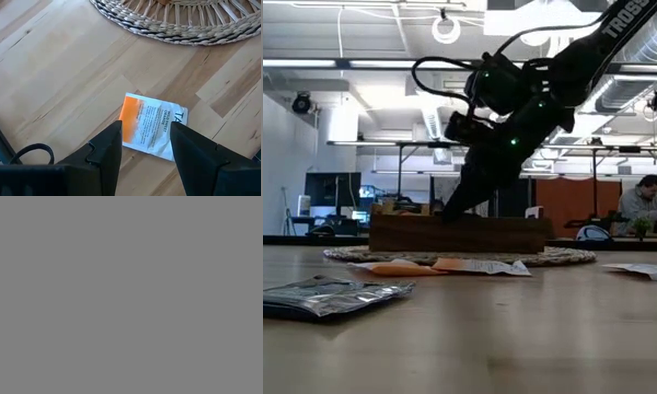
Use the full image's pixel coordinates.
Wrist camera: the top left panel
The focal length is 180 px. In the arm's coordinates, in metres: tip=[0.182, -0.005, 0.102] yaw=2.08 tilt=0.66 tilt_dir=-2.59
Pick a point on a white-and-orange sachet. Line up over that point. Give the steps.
White-and-orange sachet: pixel (151, 128)
Where the gripper would land: (145, 142)
Gap right in the image ≈ 0.007 m
Gap up in the image ≈ 0.017 m
Image right, in the arm's axes = (cos(yaw), sin(yaw)) = (cos(2.08), sin(2.08)) = (-0.487, 0.873)
Image up, in the arm's axes = (-sin(yaw), cos(yaw)) = (-0.873, -0.487)
Move = gap right * image right + gap up * image up = 0.007 * (-0.487, 0.873) + 0.017 * (-0.873, -0.487) = (-0.018, -0.002) m
Goal = tip + move = (0.182, -0.005) + (-0.018, -0.002) = (0.164, -0.007) m
Distance to move = sqrt((-0.018)^2 + (-0.002)^2) = 0.018 m
Lined up already (within 0.02 m)? 0.018 < 0.02, so yes
